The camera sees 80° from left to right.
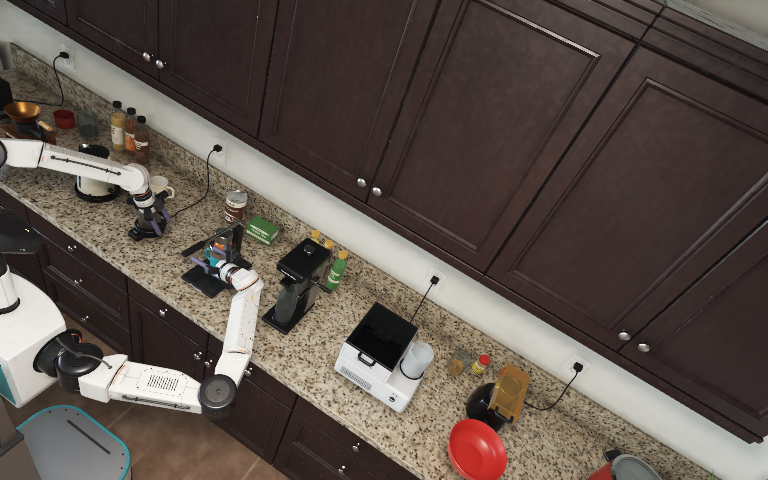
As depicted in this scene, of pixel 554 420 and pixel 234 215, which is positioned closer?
pixel 554 420

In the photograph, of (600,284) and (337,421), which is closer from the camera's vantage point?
(600,284)

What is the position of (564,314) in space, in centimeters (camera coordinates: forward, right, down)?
(143.0, 56.0, 23.1)

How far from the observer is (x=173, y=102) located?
2210 mm

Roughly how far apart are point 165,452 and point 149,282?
971 mm

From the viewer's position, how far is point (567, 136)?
1.167 metres

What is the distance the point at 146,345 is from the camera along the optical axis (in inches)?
88.35

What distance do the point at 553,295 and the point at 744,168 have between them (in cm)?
58.1

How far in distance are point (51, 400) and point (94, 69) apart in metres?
1.674

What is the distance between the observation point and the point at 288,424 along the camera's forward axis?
1.972m

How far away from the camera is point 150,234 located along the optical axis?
2.017 meters

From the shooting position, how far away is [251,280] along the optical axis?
1534 mm

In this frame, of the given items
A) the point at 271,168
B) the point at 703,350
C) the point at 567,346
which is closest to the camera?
the point at 703,350

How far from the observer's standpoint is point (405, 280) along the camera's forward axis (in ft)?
6.917

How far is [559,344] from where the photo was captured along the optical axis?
6.239 feet

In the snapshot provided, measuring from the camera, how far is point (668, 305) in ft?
4.199

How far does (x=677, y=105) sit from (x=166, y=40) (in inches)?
61.97

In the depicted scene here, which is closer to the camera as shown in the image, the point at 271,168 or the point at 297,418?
the point at 297,418

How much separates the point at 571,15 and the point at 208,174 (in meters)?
1.762

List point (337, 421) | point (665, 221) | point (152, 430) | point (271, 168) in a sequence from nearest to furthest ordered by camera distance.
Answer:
1. point (665, 221)
2. point (337, 421)
3. point (271, 168)
4. point (152, 430)

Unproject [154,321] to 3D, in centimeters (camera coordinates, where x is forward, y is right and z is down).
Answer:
(206.4, -102.7, 36.5)

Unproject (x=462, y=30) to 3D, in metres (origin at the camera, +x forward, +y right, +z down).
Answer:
(1.164, 0.198, -0.529)

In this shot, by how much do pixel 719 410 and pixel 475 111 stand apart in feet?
3.709
